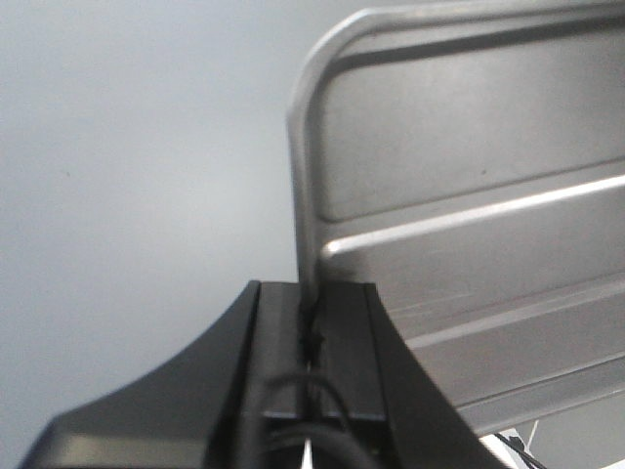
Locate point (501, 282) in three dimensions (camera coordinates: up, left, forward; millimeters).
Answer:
(-21, -59, 143)

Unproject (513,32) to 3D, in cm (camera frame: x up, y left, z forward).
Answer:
(4.3, -5.1, 11.8)

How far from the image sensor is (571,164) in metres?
0.132

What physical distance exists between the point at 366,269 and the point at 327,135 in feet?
0.123

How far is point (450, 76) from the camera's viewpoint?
0.117 m

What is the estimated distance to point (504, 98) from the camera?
118 mm

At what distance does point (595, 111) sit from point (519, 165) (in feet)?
0.086

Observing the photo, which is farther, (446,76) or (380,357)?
(446,76)

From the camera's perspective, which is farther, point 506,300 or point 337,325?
point 506,300

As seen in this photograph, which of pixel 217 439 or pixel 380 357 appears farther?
pixel 380 357

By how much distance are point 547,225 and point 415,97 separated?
0.054 m

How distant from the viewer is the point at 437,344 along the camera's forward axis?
15.2 centimetres

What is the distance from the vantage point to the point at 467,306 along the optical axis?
0.146m

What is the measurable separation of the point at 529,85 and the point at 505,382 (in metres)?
0.104

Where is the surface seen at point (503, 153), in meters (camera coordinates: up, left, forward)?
(0.015, -0.052, 0.124)

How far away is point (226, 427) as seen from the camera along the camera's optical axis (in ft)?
0.225

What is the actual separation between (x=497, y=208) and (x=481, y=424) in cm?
8.1

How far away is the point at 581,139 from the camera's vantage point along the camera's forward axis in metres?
0.130

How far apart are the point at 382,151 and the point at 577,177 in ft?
0.190

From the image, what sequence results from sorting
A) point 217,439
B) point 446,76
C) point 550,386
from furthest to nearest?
point 550,386 > point 446,76 > point 217,439

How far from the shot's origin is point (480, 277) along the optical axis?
140mm

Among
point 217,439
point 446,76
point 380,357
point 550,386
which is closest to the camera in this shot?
point 217,439

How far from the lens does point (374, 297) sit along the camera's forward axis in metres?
0.112
